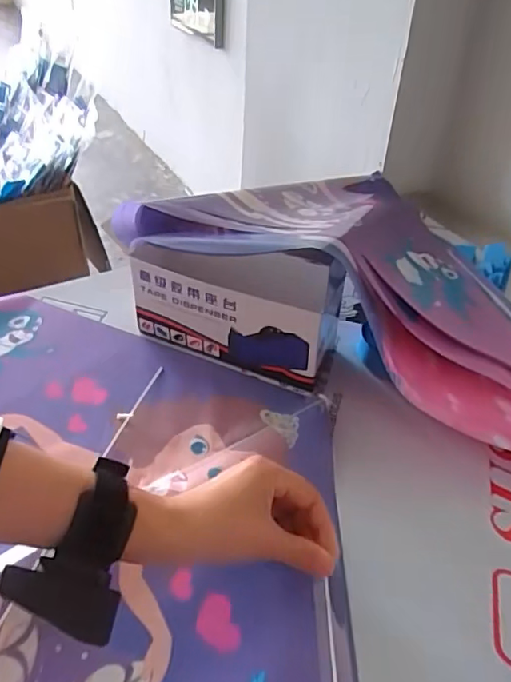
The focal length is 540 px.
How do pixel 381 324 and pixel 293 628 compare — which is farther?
pixel 381 324

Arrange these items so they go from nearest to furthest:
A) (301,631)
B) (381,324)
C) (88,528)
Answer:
(88,528) → (301,631) → (381,324)

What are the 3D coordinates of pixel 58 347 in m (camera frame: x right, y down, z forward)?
(-0.220, 0.007, 0.597)

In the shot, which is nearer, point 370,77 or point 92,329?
point 92,329

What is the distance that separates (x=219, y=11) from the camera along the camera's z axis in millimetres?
1331

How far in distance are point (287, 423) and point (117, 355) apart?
204 millimetres

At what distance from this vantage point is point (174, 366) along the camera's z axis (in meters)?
0.581

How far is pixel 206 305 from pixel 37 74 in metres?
0.878

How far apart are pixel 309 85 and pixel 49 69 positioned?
2.420ft

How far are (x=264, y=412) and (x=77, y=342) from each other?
0.231 meters

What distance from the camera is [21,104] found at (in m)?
1.075

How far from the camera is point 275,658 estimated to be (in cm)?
37.2

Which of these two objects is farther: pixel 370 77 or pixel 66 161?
pixel 370 77

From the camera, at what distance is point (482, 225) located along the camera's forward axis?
90.9 centimetres

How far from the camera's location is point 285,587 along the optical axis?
1.302ft

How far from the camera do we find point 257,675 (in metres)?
0.366

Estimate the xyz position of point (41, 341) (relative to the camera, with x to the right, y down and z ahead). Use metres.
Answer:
(-0.241, 0.001, 0.600)

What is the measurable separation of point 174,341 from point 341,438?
20.4 cm

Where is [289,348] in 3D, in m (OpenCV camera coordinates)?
(0.032, 0.006, 0.525)

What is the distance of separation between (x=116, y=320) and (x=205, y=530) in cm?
34.1

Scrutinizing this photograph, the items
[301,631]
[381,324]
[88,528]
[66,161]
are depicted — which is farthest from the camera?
[66,161]

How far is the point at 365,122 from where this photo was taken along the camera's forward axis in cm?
160.9

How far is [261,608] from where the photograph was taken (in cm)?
39.1
